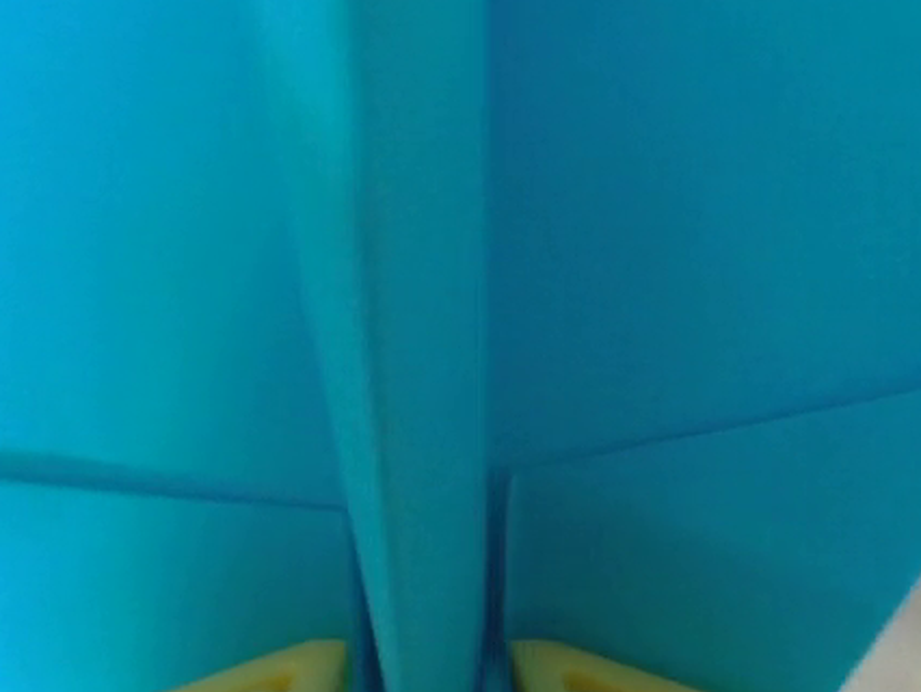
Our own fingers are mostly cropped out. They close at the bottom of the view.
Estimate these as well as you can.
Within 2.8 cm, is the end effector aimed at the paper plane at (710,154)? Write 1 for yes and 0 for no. 0
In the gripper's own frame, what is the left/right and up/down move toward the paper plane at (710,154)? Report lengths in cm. right: 2.7 and up: 5.4
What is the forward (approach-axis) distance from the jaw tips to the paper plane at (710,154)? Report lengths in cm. 1.5
